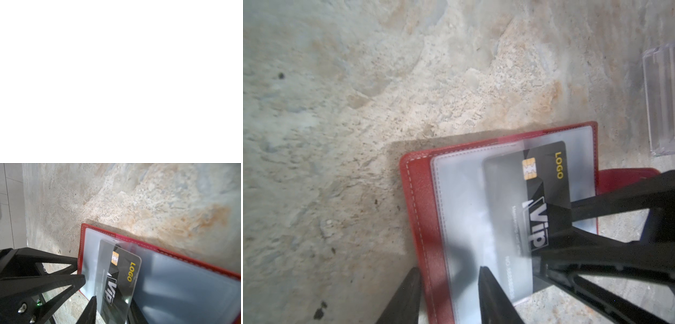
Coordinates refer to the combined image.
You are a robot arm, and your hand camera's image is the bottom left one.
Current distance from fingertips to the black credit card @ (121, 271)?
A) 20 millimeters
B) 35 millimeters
B) 35 millimeters
